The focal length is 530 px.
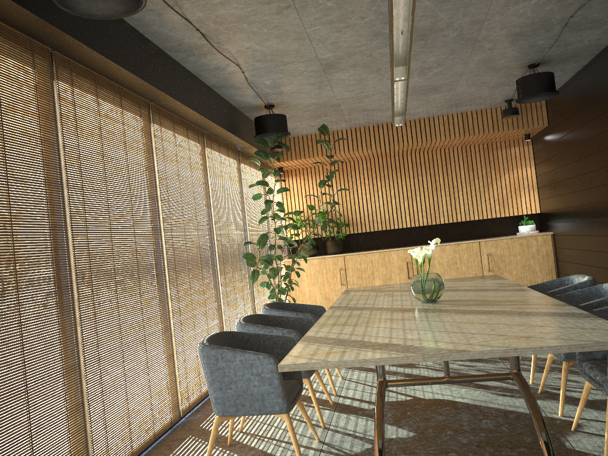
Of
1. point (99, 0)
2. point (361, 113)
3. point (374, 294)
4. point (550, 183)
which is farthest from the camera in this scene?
point (550, 183)

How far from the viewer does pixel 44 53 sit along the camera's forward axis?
355 cm

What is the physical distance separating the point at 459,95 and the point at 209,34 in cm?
451

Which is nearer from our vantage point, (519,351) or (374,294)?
(519,351)

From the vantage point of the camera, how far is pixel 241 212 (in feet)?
25.4

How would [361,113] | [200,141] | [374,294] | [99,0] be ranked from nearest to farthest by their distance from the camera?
[99,0] < [374,294] < [200,141] < [361,113]

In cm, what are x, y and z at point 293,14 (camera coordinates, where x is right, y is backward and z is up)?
(-9, -447, 181)

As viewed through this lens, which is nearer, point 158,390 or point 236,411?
point 236,411

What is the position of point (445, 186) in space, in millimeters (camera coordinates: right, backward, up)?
(2737, -10178, 798)

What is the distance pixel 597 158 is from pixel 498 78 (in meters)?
1.67

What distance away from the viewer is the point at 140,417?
4258 millimetres

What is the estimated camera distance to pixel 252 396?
3589mm

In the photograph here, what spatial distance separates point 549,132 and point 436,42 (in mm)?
4281

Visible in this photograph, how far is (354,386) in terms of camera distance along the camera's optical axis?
552 centimetres

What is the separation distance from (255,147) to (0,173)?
5126mm

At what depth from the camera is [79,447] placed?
3.46 metres

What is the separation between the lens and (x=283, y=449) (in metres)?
4.03

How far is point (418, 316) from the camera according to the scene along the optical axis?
3.85 m

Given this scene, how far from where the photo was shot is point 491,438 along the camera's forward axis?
3815mm

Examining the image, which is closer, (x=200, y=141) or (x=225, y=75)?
(x=225, y=75)

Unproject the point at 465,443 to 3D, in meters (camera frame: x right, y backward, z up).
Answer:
(1.16, -3.77, -1.55)

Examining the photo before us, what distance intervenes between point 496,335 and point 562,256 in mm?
6783

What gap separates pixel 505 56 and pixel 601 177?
2.11 metres
